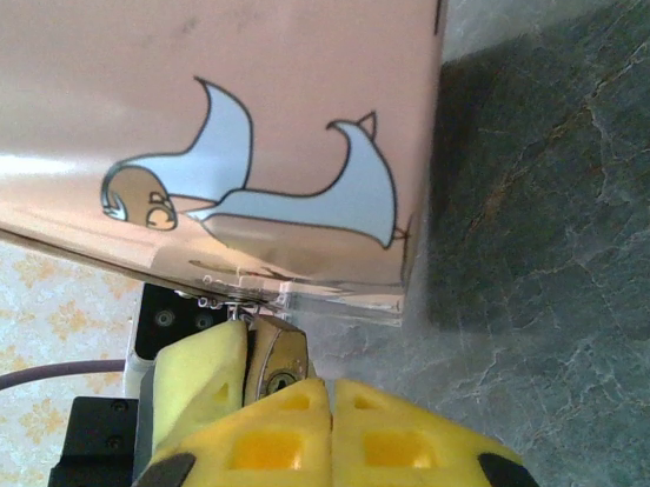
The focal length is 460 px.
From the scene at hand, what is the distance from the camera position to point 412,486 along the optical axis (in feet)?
0.195

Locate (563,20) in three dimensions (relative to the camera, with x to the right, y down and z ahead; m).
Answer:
(0.104, -0.097, 0.194)

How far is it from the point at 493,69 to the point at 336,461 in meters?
0.230

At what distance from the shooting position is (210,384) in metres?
0.127

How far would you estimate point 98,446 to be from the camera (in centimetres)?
16.7

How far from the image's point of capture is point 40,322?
26.95 inches

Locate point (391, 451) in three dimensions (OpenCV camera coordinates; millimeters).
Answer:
(11, 33, 74)

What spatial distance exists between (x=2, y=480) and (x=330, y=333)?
21.02 inches

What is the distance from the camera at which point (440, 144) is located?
0.279m

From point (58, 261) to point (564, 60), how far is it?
738 mm

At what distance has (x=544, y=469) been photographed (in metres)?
0.169

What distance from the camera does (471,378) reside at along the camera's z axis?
217 millimetres

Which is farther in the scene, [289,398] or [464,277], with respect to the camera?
[464,277]

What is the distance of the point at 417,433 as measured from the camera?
7.2cm

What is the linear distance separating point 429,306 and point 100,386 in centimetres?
60.3

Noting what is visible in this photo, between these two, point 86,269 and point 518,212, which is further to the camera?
point 86,269

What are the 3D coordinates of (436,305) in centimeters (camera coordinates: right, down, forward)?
(6.2, 3.4, 25.6)

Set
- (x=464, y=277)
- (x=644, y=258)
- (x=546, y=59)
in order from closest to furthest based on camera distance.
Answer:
(x=644, y=258)
(x=546, y=59)
(x=464, y=277)

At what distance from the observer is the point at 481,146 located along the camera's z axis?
0.239 m

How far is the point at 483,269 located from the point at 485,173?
0.163ft

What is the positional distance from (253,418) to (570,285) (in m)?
0.142

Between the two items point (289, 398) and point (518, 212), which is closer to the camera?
point (289, 398)

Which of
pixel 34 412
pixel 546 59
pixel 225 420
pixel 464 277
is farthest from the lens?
pixel 34 412
